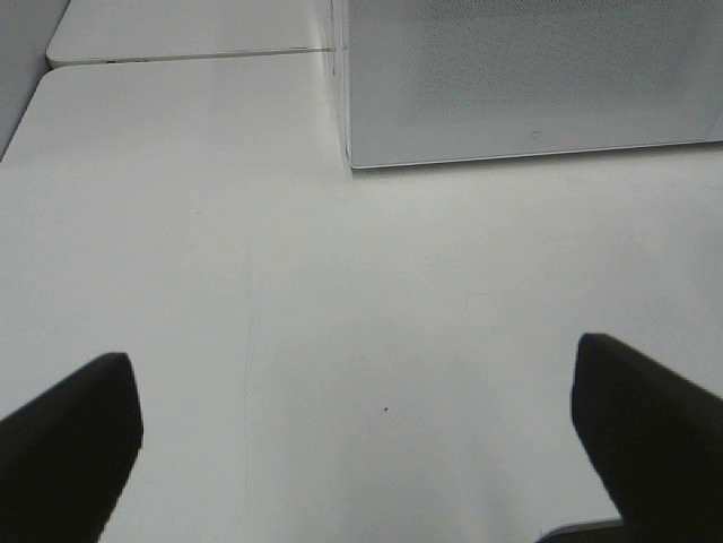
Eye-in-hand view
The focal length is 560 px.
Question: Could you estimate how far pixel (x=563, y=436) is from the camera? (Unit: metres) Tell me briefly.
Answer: From the viewpoint of this photo, pixel (x=563, y=436) is 0.373 m away.

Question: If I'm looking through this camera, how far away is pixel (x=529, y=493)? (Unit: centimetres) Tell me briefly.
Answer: Looking through the camera, pixel (x=529, y=493) is about 35.0 cm away.

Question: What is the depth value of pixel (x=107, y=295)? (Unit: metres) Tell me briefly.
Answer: The depth of pixel (x=107, y=295) is 0.450 m.

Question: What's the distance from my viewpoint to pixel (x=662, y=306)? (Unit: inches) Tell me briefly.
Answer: Pixel (x=662, y=306) appears at a camera distance of 17.4 in.

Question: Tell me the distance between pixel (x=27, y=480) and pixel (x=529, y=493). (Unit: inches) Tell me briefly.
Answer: Going straight from pixel (x=27, y=480) to pixel (x=529, y=493) covers 13.0 in.

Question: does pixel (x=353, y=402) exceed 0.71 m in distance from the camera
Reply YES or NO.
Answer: NO.

